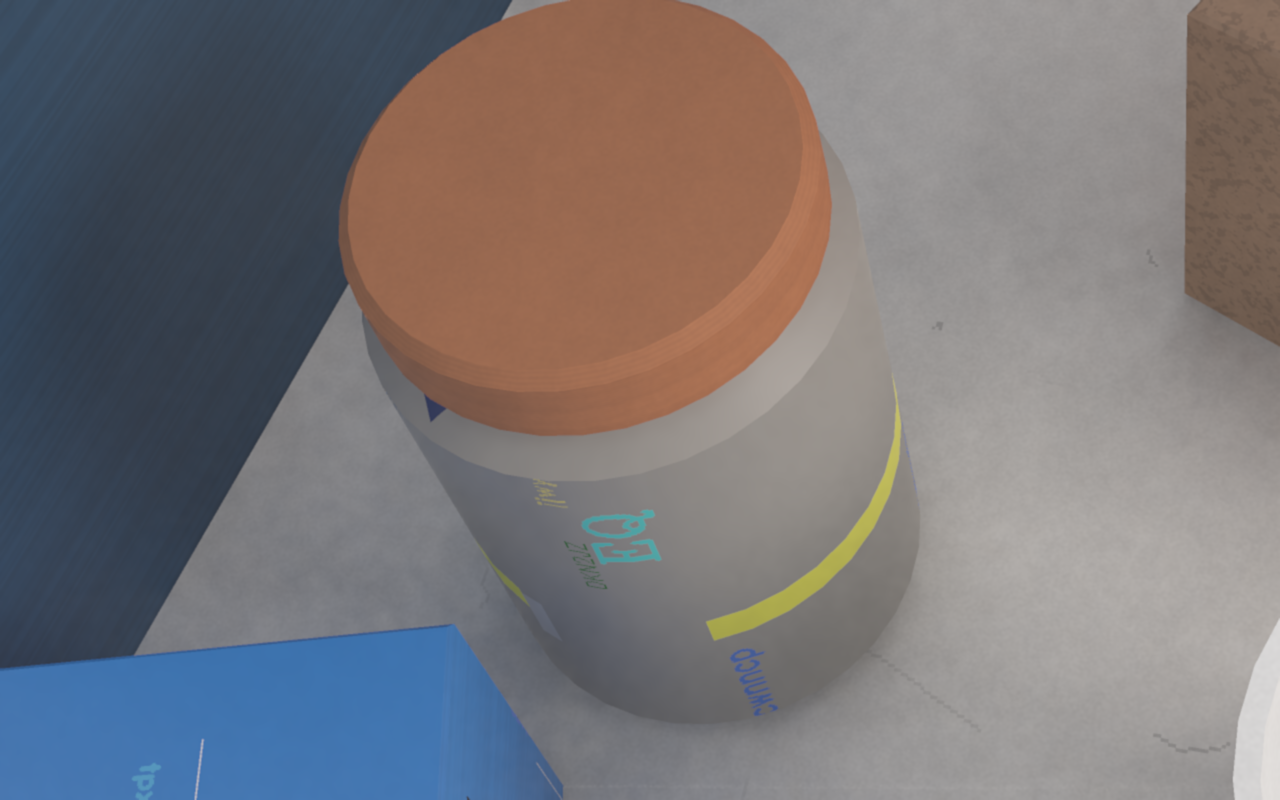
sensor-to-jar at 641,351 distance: 25.5 cm
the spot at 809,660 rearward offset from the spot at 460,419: 5.2 cm
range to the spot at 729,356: 26.1 cm
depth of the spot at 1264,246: 33.8 cm
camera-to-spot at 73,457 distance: 34.7 cm
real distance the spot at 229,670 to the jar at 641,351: 8.5 cm
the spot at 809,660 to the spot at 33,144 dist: 14.7 cm
